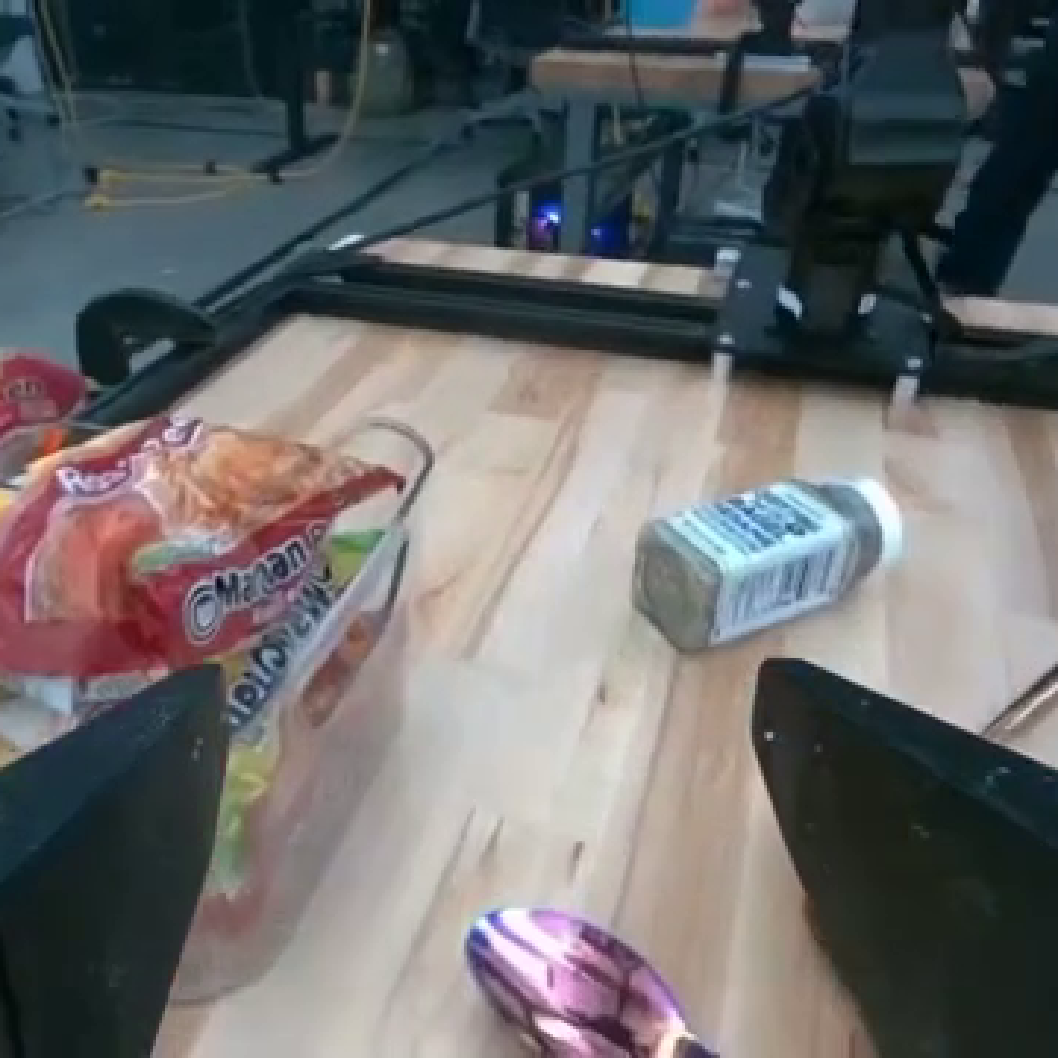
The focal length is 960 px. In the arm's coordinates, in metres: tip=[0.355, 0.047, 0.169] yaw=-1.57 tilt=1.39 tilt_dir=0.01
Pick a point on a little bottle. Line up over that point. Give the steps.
Little bottle: pixel (762, 559)
Where the gripper would land: below the picture
Error right in the picture ≈ 0.119 m
Error up in the picture ≈ 0.230 m
Picture right, in the arm's axes = (cos(yaw), sin(yaw)) = (cos(-1.57), sin(-1.57)) = (0.001, -1.000)
Picture up, in the arm's axes = (-sin(yaw), cos(yaw)) = (1.000, 0.001)
Move = error right × picture right + error up × picture up = 0.119 × (0.001, -1.000) + 0.230 × (1.000, 0.001) = (0.230, -0.119) m
Target = tip + move = (0.355, 0.047) + (0.230, -0.119) = (0.585, -0.072) m
Distance to move = √(0.230² + (-0.119)²) = 0.259 m
Lined up to begin with (within 0.02 m)? 0.259 ≥ 0.02, so no
